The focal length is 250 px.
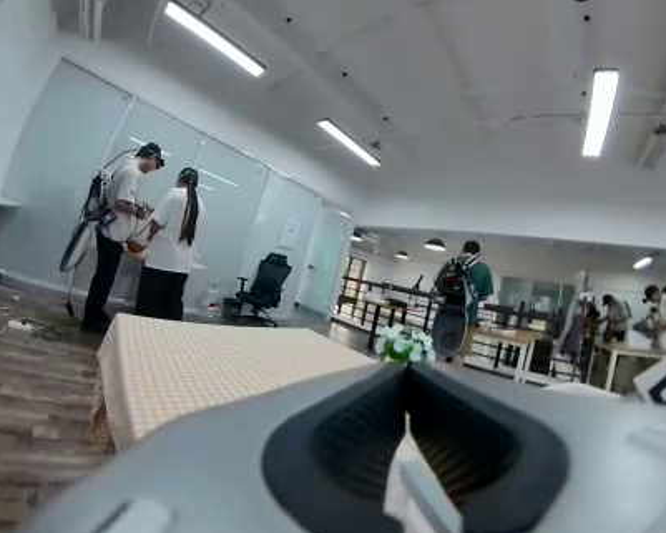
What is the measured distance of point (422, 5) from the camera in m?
1.531

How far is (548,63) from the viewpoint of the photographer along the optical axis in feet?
4.797

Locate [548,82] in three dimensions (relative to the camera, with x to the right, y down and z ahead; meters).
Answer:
(2.338, -2.096, 1.668)

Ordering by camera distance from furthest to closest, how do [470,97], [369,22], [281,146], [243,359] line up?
[281,146]
[470,97]
[369,22]
[243,359]

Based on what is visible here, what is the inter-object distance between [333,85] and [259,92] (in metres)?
1.193

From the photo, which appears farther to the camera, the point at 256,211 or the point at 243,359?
the point at 256,211

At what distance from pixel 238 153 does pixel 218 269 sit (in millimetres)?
1602

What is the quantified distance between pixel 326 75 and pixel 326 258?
3.195 metres

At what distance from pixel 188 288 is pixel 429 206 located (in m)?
3.795

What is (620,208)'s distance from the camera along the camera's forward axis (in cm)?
187.7

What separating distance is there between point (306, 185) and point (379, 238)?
94.96 inches

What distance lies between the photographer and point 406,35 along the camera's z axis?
194.6 cm

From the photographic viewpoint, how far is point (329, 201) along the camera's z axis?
4539 mm

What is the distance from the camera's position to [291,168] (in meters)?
3.898

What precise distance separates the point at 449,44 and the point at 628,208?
10.596 feet

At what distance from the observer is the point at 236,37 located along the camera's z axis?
2452 mm

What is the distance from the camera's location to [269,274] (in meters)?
3.682

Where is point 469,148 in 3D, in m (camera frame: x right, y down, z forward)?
(2.262, -2.022, 3.524)

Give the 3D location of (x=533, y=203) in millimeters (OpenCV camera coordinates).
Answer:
(2855, -872, 2759)

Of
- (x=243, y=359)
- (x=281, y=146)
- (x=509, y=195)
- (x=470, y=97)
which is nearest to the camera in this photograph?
(x=243, y=359)

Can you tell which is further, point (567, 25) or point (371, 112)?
point (371, 112)

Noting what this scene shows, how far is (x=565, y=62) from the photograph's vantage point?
4.189 ft
